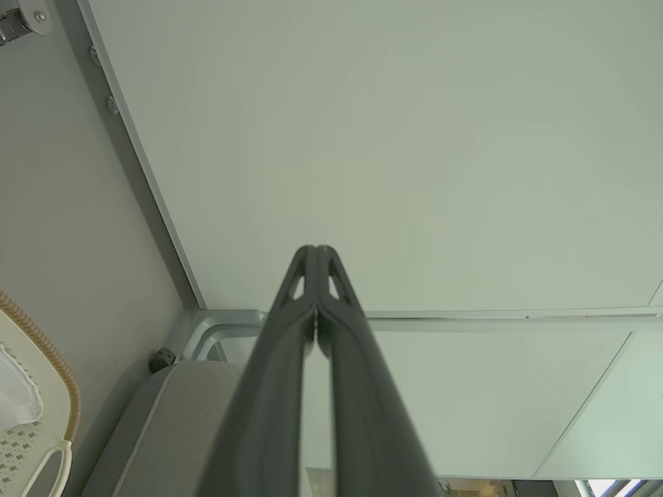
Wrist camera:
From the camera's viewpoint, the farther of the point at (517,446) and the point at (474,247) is the point at (517,446).
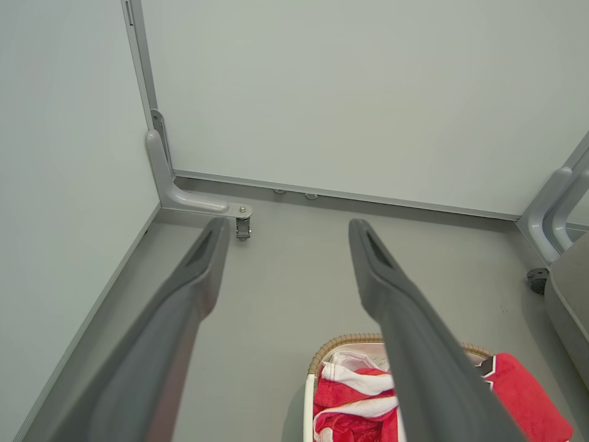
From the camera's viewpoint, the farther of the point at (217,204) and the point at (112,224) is the point at (217,204).
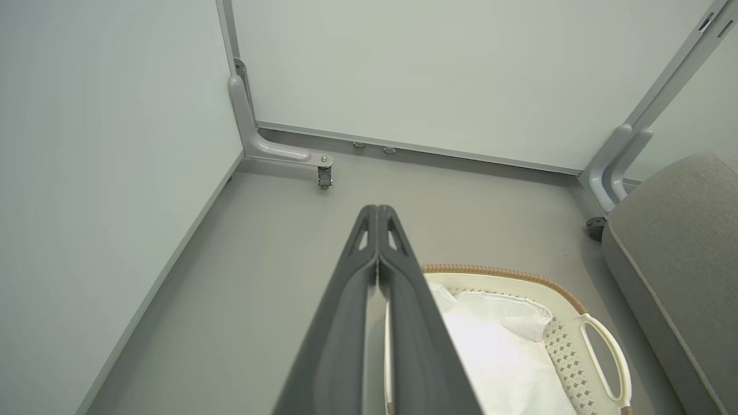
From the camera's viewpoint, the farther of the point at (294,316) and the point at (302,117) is the point at (302,117).
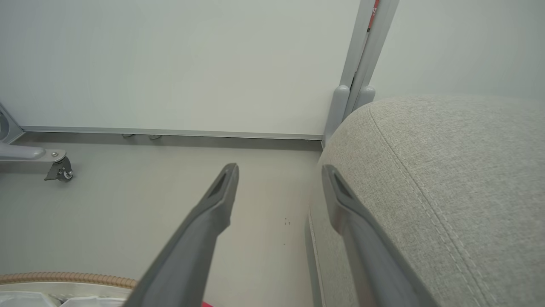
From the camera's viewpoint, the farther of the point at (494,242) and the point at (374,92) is the point at (374,92).
